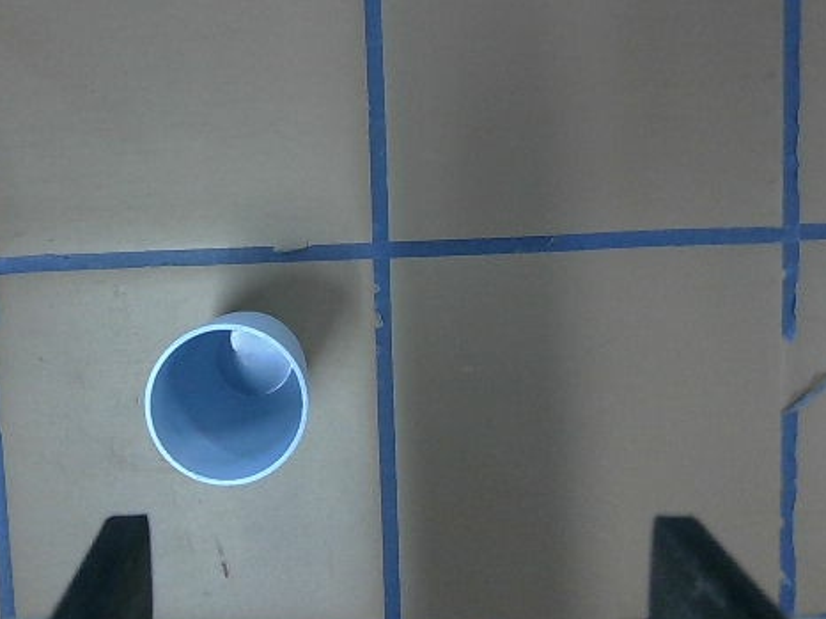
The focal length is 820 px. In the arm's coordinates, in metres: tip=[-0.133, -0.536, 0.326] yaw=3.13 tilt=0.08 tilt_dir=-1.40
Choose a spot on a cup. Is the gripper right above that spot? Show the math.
Cup: at (224, 407)
Where the gripper would land: (365, 318)
Error right in the image ≈ -0.081 m
Error up in the image ≈ -0.046 m
Image right, in the arm's axes = (cos(yaw), sin(yaw)) = (cos(3.13), sin(3.13)) = (-1.000, 0.012)
Image up, in the arm's axes = (-sin(yaw), cos(yaw)) = (-0.012, -1.000)
Move = error right · image right + error up · image up = -0.081 · (-1.000, 0.012) + (-0.046) · (-0.012, -1.000) = (0.082, 0.045) m
New position = tip + move = (-0.133, -0.536) + (0.082, 0.045) = (-0.051, -0.491) m
Length of the move = √(0.082² + 0.045²) = 0.094 m
Lined up (within 0.02 m)? 0.094 ≥ 0.02, so no
